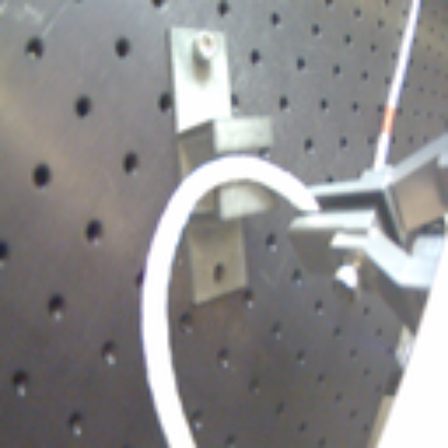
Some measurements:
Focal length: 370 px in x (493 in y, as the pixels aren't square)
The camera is 128 mm above the table.
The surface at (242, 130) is 27 mm above the table.
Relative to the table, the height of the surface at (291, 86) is 0 mm.
